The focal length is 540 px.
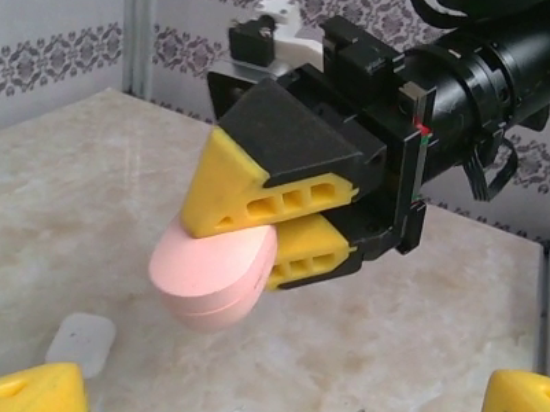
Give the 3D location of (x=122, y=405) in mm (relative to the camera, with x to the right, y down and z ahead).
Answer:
(-114, 149, 406)

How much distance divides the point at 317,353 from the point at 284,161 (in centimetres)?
32.6

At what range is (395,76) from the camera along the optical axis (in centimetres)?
20.2

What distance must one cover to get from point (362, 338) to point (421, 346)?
2.25 inches

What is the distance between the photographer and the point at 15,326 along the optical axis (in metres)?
0.453

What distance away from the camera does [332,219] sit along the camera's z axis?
0.755 feet

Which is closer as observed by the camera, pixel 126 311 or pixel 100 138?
pixel 126 311

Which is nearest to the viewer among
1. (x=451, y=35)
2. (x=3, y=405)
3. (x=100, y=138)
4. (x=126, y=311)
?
(x=3, y=405)

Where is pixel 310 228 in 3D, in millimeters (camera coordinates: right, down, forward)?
(15, 9, 226)

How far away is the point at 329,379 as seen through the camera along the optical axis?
457mm

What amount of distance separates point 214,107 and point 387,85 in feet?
0.393

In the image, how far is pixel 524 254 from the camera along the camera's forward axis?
0.671 meters

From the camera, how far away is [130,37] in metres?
0.908

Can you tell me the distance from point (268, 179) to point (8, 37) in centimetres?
66.0

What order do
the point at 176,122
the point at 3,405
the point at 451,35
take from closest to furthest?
the point at 3,405
the point at 451,35
the point at 176,122

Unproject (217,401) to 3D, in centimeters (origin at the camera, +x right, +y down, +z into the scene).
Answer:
(-4.5, 15.2, 42.1)

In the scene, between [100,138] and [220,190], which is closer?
[220,190]

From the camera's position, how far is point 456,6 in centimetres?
23.3

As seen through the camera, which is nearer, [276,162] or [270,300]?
[276,162]

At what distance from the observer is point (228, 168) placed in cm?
19.3

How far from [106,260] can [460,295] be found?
1.225 ft

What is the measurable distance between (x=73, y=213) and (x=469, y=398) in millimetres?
442

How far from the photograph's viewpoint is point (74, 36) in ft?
2.655
